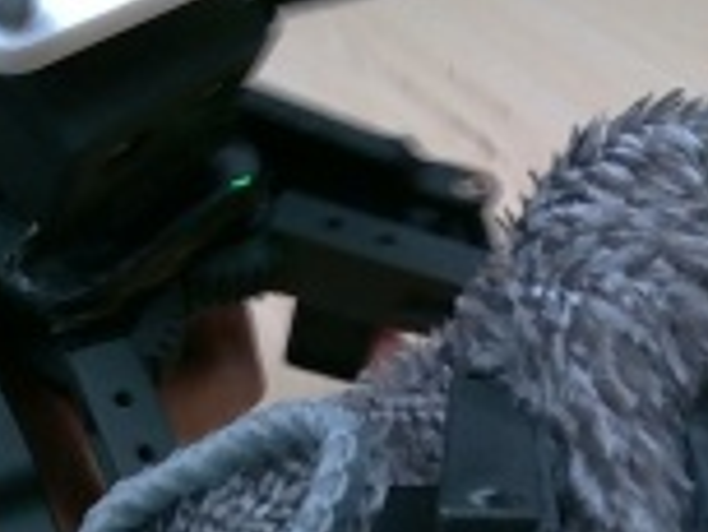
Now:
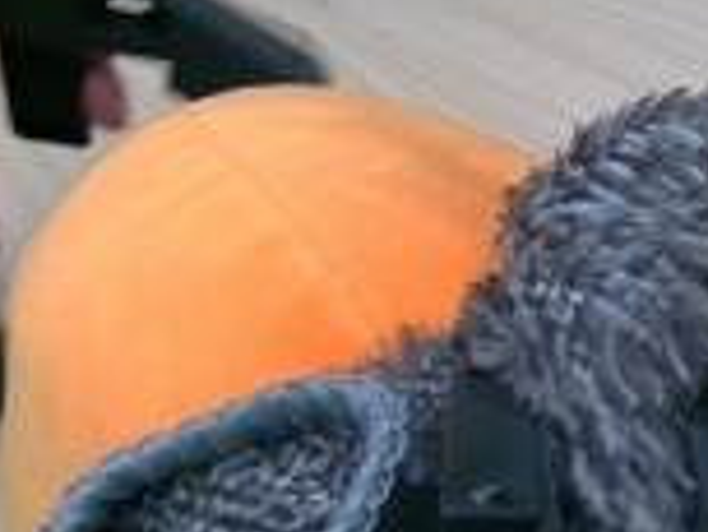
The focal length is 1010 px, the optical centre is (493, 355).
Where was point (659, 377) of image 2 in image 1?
moved
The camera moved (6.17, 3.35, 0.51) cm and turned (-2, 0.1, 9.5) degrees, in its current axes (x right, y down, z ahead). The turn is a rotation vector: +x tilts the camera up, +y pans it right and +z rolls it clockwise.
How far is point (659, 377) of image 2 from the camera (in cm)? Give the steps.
In image 1: it moved, so can't triangulate
Estimated depth ≈ 8.5 cm
